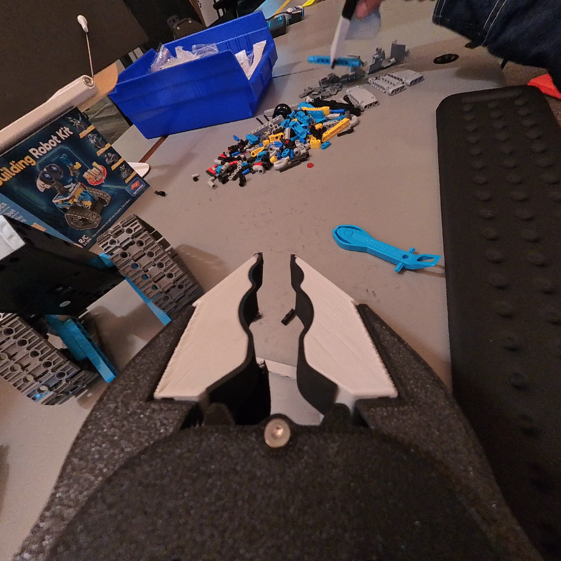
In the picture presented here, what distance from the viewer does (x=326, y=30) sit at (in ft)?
2.062

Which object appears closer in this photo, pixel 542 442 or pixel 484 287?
pixel 542 442

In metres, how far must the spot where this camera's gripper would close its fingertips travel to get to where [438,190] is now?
0.204

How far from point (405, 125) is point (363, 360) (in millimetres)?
366

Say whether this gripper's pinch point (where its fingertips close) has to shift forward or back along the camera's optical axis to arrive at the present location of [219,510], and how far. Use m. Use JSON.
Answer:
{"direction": "back", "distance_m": 0.112}

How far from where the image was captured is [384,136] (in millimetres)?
315

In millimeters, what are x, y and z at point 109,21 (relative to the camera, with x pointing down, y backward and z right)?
(-381, -346, -251)

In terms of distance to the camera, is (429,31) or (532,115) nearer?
(532,115)

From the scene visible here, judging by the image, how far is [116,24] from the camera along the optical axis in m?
0.352

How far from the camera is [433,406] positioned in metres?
0.060

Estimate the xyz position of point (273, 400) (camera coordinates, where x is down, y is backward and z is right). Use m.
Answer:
(0.090, -0.177, -0.006)

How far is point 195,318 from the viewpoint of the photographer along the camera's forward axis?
8.8 centimetres

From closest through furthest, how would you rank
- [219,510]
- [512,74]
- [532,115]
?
[219,510] → [532,115] → [512,74]

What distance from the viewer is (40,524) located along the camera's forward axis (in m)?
0.043

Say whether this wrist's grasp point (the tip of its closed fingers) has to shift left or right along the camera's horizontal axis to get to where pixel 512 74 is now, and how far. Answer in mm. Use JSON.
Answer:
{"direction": "right", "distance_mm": 312}

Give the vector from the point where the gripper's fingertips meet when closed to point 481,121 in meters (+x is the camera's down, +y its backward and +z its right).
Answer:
(-0.157, -0.102, 0.217)

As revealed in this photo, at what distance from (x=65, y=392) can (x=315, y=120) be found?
44.6cm

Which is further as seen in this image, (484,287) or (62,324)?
(62,324)

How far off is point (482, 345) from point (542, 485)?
0.066 metres

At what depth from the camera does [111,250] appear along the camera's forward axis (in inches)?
7.77

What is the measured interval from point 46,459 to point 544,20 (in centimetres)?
61.3

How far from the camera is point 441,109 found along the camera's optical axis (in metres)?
0.292

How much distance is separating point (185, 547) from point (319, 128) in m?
0.407

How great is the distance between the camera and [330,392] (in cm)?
6.8

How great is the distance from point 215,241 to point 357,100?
1.052 feet

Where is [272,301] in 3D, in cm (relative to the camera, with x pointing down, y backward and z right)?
(2.0, -22.3, -0.7)

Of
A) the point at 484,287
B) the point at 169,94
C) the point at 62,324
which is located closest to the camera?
the point at 484,287
